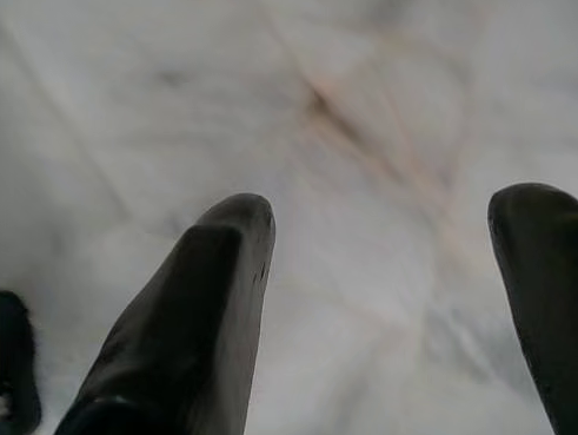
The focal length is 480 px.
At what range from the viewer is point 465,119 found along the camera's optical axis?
75.9 centimetres

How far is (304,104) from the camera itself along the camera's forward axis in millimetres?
706

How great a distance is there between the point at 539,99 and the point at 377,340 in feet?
1.620

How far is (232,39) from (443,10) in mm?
358

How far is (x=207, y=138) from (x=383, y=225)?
0.280m

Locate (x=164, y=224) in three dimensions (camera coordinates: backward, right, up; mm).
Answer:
(-672, -170, -9)

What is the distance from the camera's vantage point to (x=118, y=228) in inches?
26.36

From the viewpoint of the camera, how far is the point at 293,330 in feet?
2.212

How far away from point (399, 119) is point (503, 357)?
386mm

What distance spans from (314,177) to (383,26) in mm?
289

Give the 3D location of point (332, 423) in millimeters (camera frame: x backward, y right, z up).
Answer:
(-674, 62, -287)

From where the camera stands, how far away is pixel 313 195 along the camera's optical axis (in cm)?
68.5

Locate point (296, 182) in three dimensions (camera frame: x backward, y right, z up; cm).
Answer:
(-68.5, 1.1, 5.0)

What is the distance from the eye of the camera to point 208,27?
0.752 m

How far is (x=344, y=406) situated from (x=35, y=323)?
16.88 inches

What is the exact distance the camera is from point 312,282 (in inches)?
26.70

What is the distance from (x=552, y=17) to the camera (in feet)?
2.632

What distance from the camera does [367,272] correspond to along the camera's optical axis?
0.684 metres
